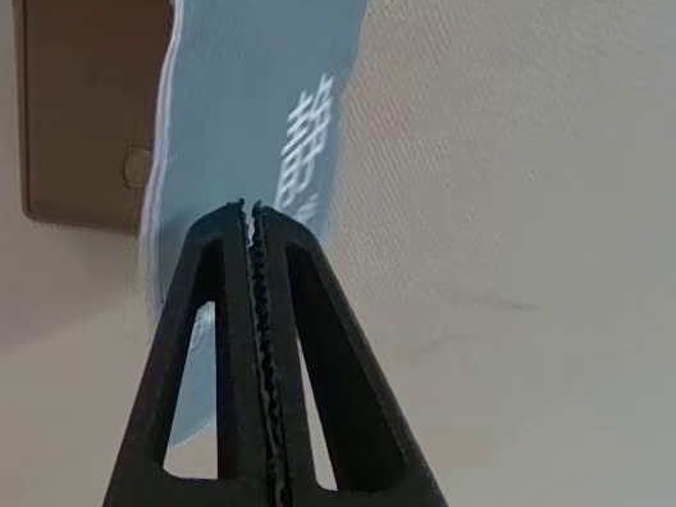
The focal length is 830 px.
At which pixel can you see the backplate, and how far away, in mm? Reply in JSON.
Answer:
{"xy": [77, 67], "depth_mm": 174}

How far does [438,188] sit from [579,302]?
5.1 centimetres

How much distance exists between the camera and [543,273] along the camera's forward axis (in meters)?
0.23

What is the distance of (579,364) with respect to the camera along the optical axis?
242mm

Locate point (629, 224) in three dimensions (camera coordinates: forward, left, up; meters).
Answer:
(0.219, -0.069, 0.007)

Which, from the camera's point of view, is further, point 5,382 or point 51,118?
point 5,382

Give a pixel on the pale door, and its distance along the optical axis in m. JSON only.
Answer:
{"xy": [625, 196], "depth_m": 0.215}

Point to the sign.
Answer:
(268, 55)

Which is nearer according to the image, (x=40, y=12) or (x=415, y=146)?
(x=40, y=12)

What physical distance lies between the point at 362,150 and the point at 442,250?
0.116 feet

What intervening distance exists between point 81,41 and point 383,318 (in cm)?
11.1

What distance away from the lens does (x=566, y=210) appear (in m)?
0.22

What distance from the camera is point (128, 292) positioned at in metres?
0.23

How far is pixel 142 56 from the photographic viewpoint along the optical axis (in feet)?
0.55

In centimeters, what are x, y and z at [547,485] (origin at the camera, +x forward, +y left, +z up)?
(26.8, -6.2, -7.2)

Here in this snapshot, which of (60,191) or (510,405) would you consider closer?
(60,191)

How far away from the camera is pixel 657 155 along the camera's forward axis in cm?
20.9

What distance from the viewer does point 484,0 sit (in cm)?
18.9

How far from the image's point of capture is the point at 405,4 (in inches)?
7.41
